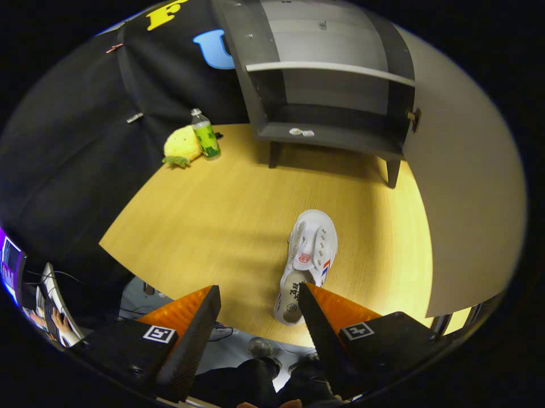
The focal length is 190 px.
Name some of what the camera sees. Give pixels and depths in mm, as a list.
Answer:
- cabinet (328, 91): 475 mm
- table (209, 227): 414 mm
- bottle (205, 134): 528 mm
- plush toy (181, 147): 562 mm
- shoe (306, 264): 243 mm

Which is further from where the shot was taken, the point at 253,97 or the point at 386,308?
the point at 253,97

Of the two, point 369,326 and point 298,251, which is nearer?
point 369,326

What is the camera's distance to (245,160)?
1.904 ft

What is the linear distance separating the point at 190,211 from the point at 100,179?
713 mm

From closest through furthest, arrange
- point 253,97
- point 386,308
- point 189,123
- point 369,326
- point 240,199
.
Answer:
point 369,326 < point 386,308 < point 253,97 < point 240,199 < point 189,123

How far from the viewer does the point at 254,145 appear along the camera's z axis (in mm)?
633

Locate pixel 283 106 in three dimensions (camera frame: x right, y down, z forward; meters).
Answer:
(0.043, -0.374, 0.540)

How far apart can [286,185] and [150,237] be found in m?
0.396

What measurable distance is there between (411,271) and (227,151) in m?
0.684

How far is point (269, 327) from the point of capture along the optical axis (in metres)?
0.249

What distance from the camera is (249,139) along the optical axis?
674mm

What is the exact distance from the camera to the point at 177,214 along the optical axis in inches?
17.93

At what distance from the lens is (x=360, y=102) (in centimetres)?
46.8

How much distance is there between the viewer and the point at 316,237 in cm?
27.3

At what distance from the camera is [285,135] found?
0.406 metres

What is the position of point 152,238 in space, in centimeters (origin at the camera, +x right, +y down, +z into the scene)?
(-31.1, 10.2, 40.4)

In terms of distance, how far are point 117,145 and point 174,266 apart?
86.9 centimetres
